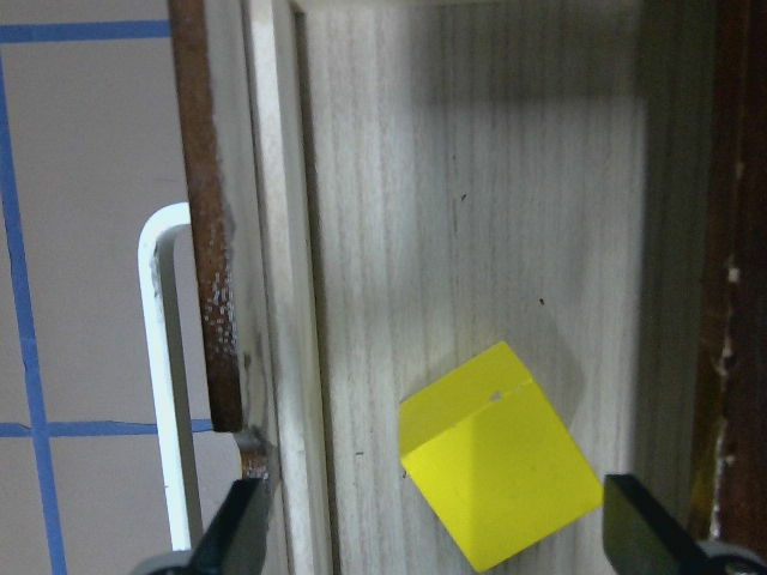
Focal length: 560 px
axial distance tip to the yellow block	31 mm
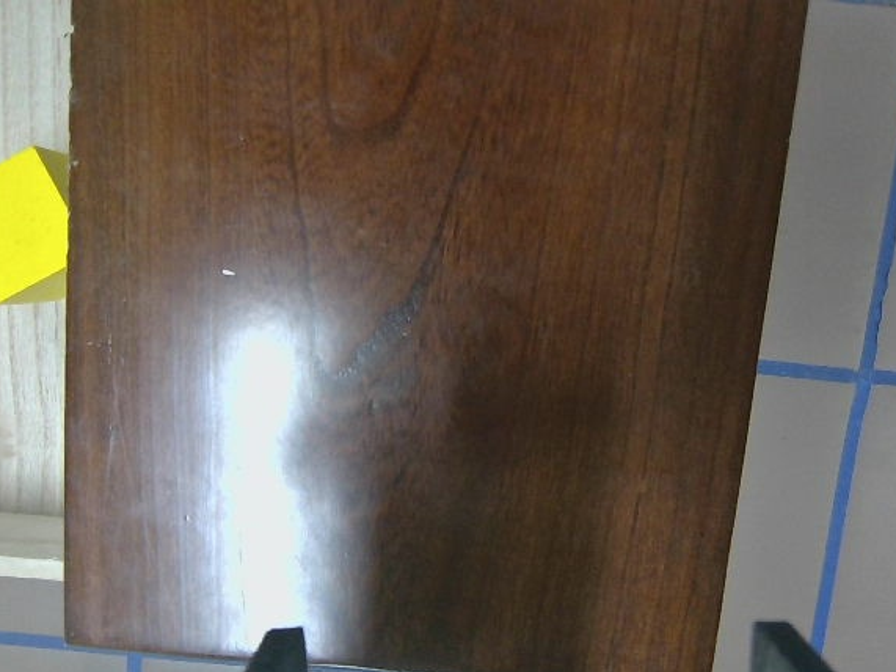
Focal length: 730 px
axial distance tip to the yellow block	153 mm
